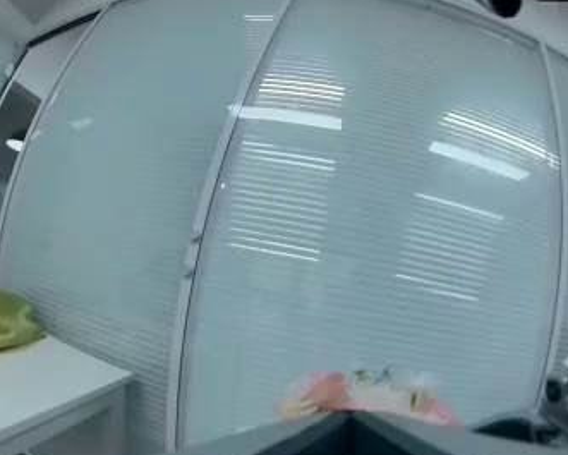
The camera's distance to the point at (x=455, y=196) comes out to 68.2cm.
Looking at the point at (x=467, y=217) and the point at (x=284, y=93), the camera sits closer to the point at (x=467, y=217).
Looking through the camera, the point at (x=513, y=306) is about 56.3cm away.
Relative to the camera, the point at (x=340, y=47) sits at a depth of 88.4cm.
